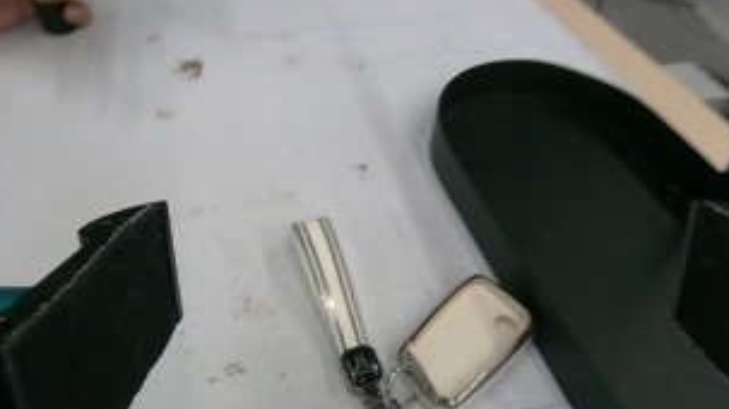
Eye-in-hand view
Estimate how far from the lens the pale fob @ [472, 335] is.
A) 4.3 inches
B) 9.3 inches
B) 9.3 inches
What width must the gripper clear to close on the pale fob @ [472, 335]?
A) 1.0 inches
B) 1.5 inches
B) 1.5 inches
